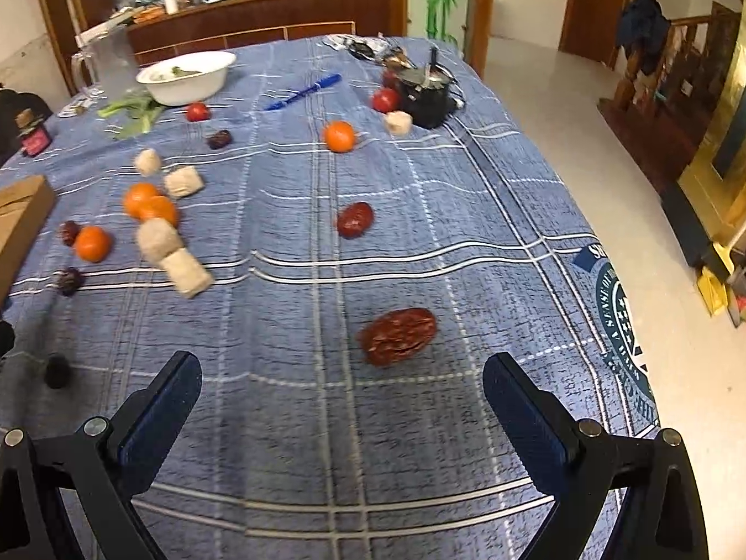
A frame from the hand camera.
> Let's figure out how wide the wrinkled red date near column 398, row 335 is. Roughly is fine. Answer in a sentence.
Side to side, the width of the wrinkled red date near column 398, row 335 is about 27 millimeters.
> Need the closer of the wrinkled red date near column 398, row 335 and the black pot near column 425, row 95 to the camera. Answer in a sentence.
Of the wrinkled red date near column 398, row 335 and the black pot near column 425, row 95, nearest the camera position is the wrinkled red date.
